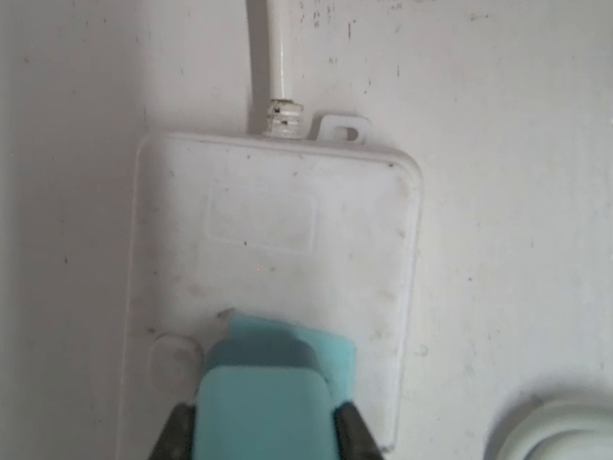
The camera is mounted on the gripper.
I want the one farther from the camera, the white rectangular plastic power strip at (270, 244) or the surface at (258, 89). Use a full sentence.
From the camera's viewpoint, the farther of the white rectangular plastic power strip at (270, 244) and the surface at (258, 89) is the surface at (258, 89).
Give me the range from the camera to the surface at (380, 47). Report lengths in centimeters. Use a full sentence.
The depth of the surface at (380, 47) is 13.6 cm.
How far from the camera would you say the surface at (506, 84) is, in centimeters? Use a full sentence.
The distance between the lens and the surface at (506, 84) is 13.3 cm.
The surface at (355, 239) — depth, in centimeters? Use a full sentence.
The camera sees the surface at (355, 239) at a depth of 11.8 cm.
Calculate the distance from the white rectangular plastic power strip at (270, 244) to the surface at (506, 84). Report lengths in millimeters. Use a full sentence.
Going straight from the white rectangular plastic power strip at (270, 244) to the surface at (506, 84) covers 79 mm.
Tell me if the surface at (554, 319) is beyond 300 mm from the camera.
no
